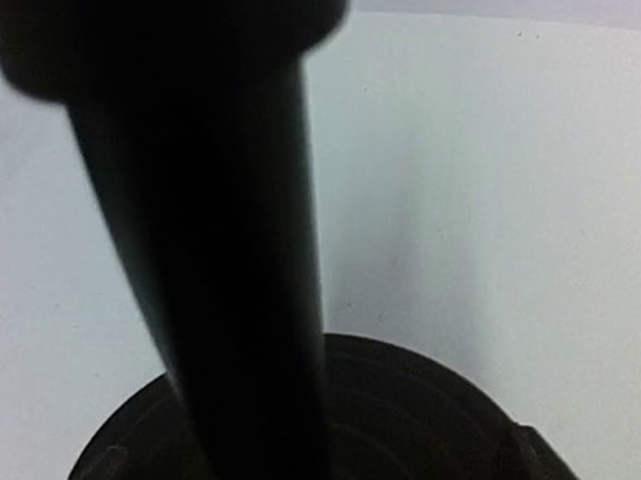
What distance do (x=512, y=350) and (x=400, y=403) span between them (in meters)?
0.045

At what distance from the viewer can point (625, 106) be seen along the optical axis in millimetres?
240

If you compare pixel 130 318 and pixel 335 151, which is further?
pixel 335 151

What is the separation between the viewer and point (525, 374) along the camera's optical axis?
145mm

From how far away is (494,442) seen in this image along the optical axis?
117 millimetres

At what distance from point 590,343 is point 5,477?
0.165 meters

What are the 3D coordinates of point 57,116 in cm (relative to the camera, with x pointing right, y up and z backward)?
(-13.4, 6.1, -26.3)

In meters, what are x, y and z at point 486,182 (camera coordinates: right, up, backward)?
(0.062, 0.021, -0.206)

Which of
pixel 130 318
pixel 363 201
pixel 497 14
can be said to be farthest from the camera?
pixel 497 14

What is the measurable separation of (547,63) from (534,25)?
0.170ft

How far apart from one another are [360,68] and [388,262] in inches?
5.33

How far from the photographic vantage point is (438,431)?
0.393ft

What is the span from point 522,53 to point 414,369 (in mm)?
216

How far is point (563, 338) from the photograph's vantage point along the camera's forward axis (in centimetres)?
15.3

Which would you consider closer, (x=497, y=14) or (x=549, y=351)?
(x=549, y=351)

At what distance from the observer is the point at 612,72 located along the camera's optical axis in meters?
0.265

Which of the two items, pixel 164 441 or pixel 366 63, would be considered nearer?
pixel 164 441

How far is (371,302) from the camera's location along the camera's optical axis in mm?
168

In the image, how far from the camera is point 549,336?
153 millimetres

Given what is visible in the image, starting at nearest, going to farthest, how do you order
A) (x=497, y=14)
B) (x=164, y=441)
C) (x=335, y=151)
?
(x=164, y=441)
(x=335, y=151)
(x=497, y=14)

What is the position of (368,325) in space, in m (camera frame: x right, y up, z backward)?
(0.014, -0.024, -0.162)

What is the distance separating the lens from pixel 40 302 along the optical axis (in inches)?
6.83

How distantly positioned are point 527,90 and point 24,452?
251 millimetres
